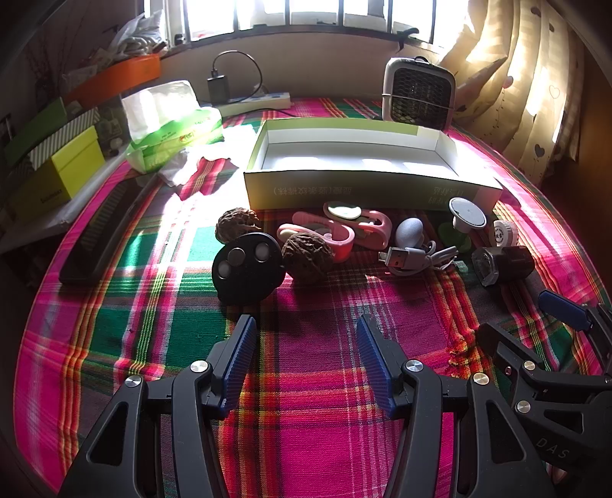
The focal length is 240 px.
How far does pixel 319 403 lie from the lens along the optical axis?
99mm

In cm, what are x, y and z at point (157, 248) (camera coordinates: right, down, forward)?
(-12.2, -1.0, 16.6)

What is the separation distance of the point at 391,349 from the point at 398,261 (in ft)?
0.217

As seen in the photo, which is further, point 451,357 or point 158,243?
point 158,243

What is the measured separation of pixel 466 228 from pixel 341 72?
0.588 m

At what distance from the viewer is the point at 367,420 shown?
0.092 meters

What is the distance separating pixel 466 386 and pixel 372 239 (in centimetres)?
10.9

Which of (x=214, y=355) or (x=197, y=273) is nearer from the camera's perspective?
(x=214, y=355)

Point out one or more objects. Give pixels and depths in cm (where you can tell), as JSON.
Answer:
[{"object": "tissue pack", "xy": [172, 118], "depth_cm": 25.1}, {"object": "grey USB cable", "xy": [416, 258]}, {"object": "small fan heater", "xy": [419, 94], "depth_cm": 26.3}, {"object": "long black bar", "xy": [103, 229]}, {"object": "open green-and-white box", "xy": [367, 188], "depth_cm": 17.1}]

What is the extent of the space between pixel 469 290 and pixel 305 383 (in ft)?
0.414

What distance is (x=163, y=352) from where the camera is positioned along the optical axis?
0.371 ft

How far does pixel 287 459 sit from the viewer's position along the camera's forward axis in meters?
0.080

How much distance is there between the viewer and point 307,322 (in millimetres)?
127

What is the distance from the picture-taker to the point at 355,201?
0.593 feet

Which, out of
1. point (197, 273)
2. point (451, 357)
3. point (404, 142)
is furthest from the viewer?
point (404, 142)

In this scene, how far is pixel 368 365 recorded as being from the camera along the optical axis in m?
0.094

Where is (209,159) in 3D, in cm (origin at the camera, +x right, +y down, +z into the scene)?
(-11.2, -11.7, 24.1)

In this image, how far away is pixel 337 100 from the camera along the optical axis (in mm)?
479
